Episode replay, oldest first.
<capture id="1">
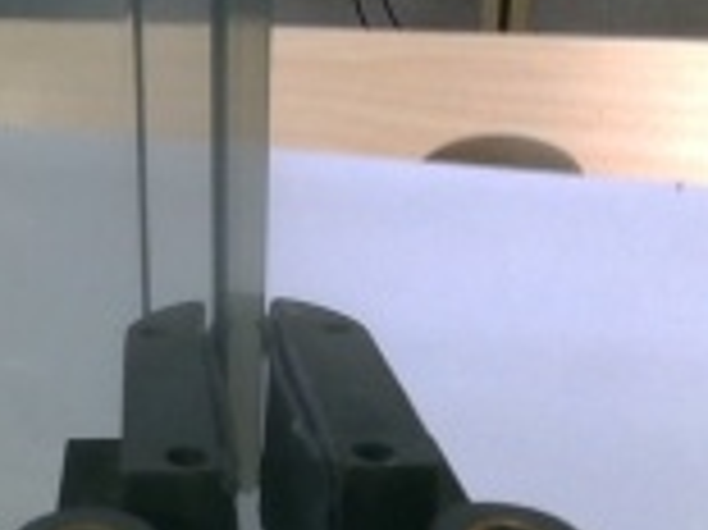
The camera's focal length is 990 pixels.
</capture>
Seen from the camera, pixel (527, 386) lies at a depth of 227 mm.
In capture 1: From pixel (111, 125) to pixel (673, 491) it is 144 mm.
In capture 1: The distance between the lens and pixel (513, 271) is 254 mm.
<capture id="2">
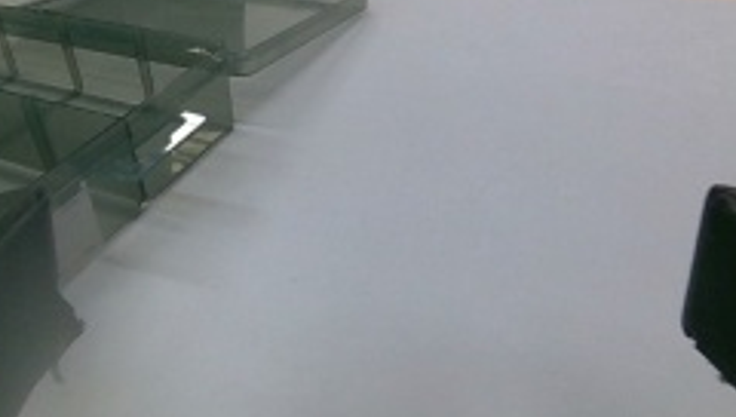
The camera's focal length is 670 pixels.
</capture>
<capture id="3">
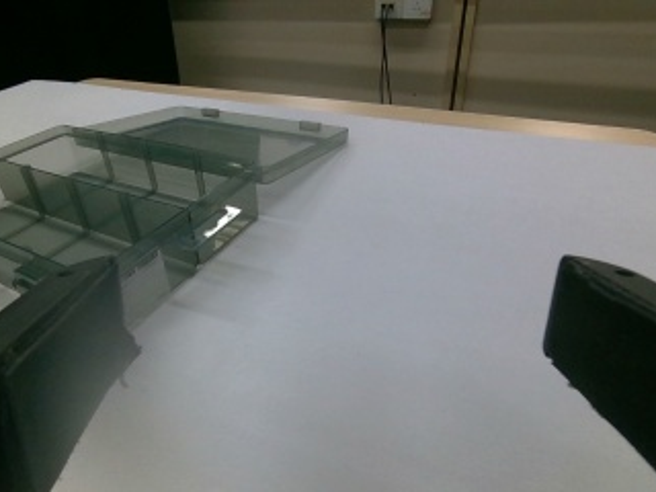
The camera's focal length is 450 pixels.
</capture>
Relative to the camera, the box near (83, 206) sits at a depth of 273 mm.
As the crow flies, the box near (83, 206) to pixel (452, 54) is 1418 mm.
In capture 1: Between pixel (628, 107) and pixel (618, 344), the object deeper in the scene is pixel (628, 107).
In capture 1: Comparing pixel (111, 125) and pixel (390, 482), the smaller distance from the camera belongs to pixel (390, 482).
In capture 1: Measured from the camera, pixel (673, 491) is 206 mm away.
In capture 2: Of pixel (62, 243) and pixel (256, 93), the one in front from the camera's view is pixel (62, 243).
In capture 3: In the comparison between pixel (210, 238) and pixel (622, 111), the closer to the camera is pixel (210, 238).
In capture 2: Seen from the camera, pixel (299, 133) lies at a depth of 285 mm.
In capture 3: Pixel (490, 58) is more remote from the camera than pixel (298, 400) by 1243 mm.
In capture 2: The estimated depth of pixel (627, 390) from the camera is 184 mm.
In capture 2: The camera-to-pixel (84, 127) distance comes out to 235 mm.
